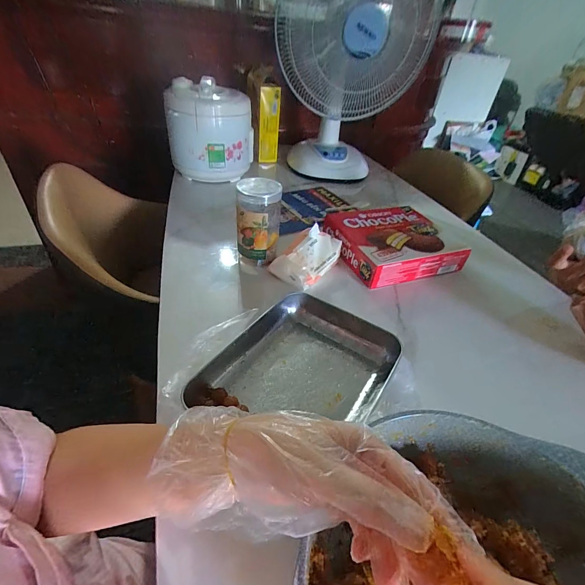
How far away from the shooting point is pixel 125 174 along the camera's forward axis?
110.7 cm

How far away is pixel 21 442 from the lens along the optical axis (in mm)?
252

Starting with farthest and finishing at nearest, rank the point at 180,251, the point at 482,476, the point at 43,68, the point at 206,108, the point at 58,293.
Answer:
the point at 58,293 > the point at 43,68 > the point at 206,108 > the point at 180,251 > the point at 482,476

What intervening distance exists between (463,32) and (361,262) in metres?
1.31

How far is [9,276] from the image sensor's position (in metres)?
1.67

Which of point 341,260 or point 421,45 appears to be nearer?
point 341,260

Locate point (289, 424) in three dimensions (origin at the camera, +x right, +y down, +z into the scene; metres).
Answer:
(-0.002, 0.088, 0.213)

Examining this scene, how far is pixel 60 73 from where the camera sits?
37.08 inches

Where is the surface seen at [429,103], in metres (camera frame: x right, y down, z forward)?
(0.633, -0.872, 1.489)

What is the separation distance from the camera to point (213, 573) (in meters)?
0.28

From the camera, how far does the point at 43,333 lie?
1687 millimetres

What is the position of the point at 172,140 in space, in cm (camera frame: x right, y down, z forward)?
(-35.0, -44.2, 93.6)

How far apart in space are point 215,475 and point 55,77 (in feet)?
4.11

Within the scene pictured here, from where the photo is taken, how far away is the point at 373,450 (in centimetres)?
20.6

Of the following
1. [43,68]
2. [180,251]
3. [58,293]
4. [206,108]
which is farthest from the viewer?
[58,293]

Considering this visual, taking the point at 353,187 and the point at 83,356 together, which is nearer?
the point at 353,187

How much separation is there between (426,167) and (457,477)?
0.98 m

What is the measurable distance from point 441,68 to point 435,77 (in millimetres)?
50

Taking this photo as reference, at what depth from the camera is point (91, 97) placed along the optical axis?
95.1 centimetres

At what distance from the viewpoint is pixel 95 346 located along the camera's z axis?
174.8cm

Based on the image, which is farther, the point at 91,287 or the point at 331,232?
the point at 91,287

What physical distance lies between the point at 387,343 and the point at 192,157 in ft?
2.58

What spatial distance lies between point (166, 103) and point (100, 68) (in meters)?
0.19
